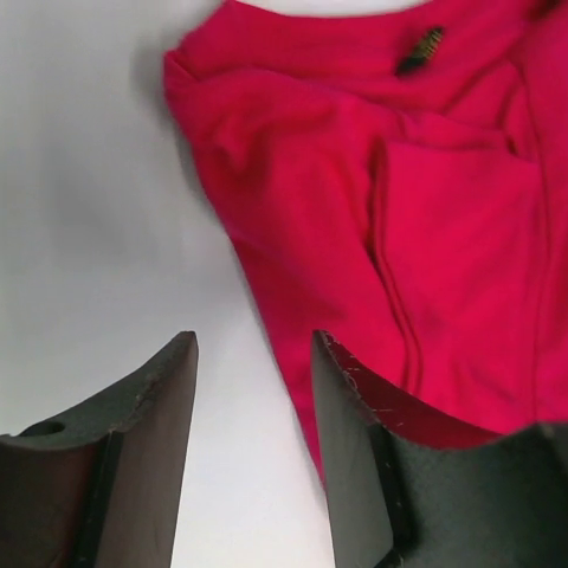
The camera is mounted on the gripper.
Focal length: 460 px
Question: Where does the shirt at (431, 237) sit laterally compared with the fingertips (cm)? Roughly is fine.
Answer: right 8 cm

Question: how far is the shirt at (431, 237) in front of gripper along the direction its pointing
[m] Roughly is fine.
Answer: approx. 0.05 m

